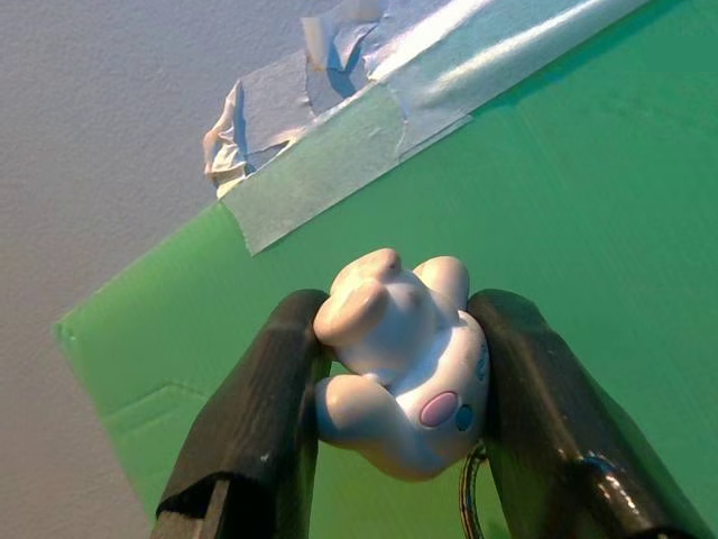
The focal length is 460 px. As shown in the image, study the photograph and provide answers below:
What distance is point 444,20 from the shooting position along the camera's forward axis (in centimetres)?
10.9

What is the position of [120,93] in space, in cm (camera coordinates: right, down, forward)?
(-8.0, -5.8, 15.1)

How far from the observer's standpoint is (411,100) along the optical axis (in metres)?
0.11

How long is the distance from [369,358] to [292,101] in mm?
80

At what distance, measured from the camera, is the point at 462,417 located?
7.4 centimetres

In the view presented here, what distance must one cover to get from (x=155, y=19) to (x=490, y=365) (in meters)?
0.14

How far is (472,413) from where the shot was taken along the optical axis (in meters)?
0.07

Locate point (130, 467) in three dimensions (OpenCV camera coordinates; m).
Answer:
(-0.080, 0.068, 0.158)

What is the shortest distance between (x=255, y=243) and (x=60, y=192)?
8.5 centimetres

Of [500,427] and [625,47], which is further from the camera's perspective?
[625,47]

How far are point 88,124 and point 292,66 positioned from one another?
82 mm

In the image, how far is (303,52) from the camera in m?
0.12

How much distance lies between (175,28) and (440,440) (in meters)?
0.14

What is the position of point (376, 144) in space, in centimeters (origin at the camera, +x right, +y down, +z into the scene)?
(0.4, -3.2, 11.6)

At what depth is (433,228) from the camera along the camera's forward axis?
11.3 cm

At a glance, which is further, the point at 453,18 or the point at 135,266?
the point at 135,266

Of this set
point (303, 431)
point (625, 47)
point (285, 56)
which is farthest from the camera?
point (285, 56)

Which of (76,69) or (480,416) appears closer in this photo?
(480,416)

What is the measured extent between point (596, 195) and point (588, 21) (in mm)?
37

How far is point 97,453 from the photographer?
0.541 ft

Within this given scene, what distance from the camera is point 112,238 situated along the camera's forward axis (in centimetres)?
15.2

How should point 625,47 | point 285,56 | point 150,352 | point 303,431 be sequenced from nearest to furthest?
point 303,431, point 625,47, point 285,56, point 150,352

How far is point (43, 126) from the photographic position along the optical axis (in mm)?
164
